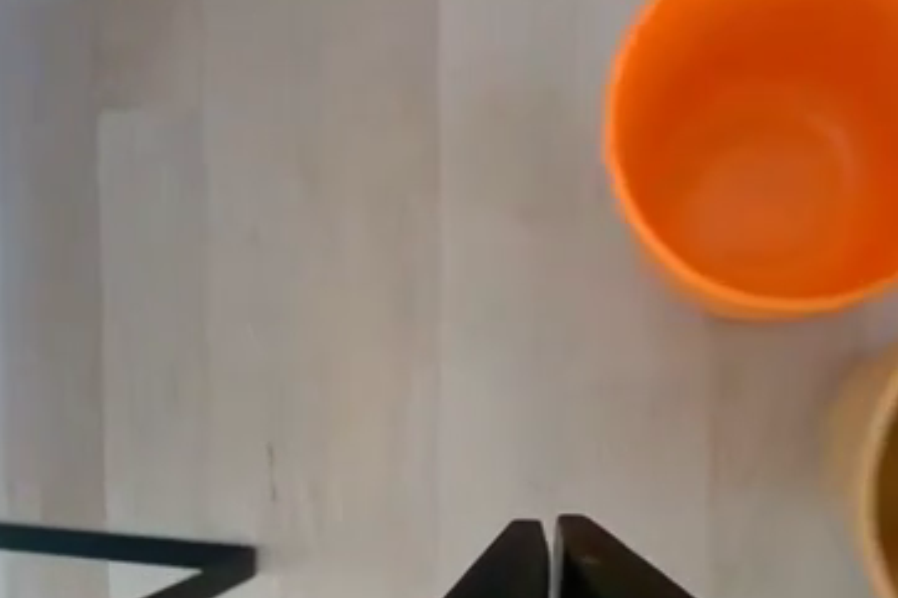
<question>what in-plane offset gets the end effector aligned with the orange cup seen at (827, 88) in the wrist cam view
Measure in meters.</question>
<answer>Right 0.094 metres, up 0.067 metres.</answer>
<question>What's the camera's distance to the orange cup seen at (827, 88) (meters)?</question>
<answer>~0.235 metres.</answer>
